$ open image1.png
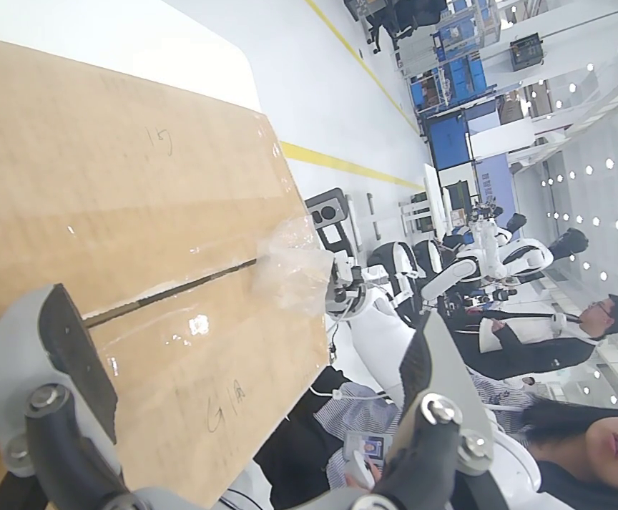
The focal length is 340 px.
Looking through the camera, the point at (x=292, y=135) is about 2.4m away.
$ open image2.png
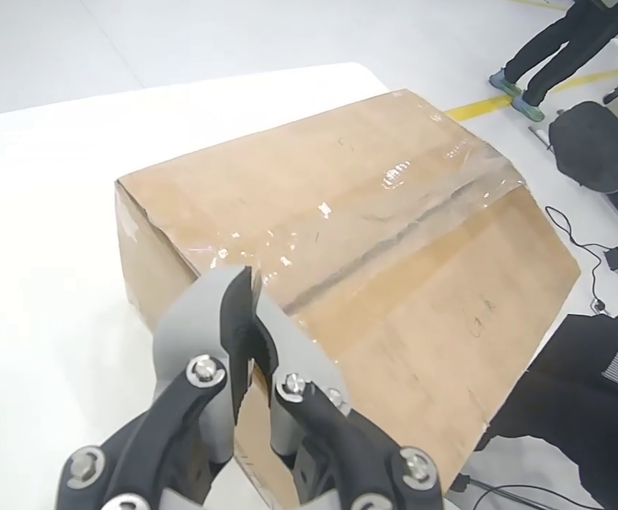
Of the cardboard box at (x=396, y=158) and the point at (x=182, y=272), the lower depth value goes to the point at (x=182, y=272).
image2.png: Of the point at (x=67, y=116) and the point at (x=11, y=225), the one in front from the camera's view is the point at (x=11, y=225).
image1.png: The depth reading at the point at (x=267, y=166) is 0.3m.
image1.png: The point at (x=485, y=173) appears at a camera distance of 7.2m.
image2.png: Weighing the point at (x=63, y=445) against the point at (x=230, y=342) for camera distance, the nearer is the point at (x=230, y=342).
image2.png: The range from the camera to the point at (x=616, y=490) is 0.6m.
